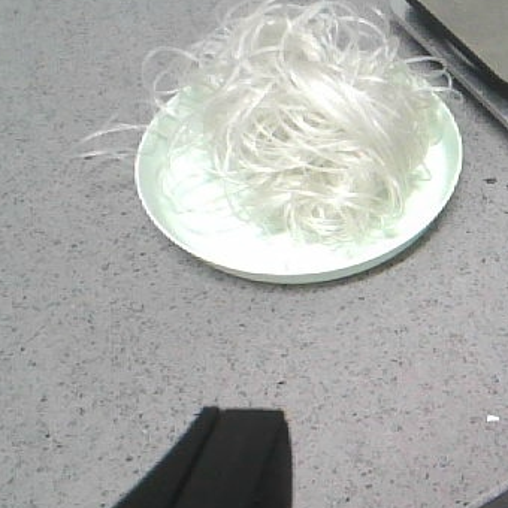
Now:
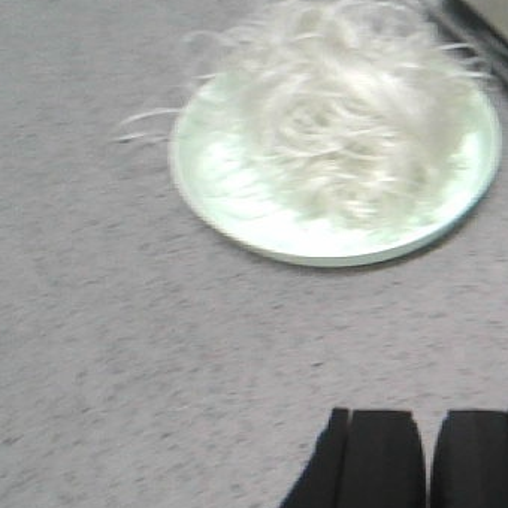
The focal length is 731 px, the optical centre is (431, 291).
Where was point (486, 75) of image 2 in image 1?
[450, 88]
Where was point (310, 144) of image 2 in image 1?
[272, 158]
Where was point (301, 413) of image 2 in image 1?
hidden
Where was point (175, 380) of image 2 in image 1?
[139, 400]
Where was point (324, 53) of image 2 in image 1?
[287, 66]
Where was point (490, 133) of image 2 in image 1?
[454, 145]
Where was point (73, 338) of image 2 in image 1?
[37, 359]
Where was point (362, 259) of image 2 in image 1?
[325, 275]
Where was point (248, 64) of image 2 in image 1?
[212, 79]
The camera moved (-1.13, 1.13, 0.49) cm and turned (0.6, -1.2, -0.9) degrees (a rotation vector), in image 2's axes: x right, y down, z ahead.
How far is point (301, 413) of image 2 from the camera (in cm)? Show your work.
Same point in image 1: hidden, so can't triangulate
Depth ~ 33.1 cm
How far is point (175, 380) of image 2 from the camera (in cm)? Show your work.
Same point in image 1: (139, 400)
Lens distortion: small
With the camera's turn undone = (139, 400) rotated by (-0.6, 1.2, 0.9) degrees = (154, 402)
Disparity in y = 402 - 380 = 22 px
Pixels from centre = 402 - 291 = 111 px
Depth = (focal length * move down - pixels from centre * move ahead) / disparity = (731 * 1.13 - 111 * 0.49) / 22 = (826.03 - 54.39) / 22 = 771.64 / 22 = 35.1 cm
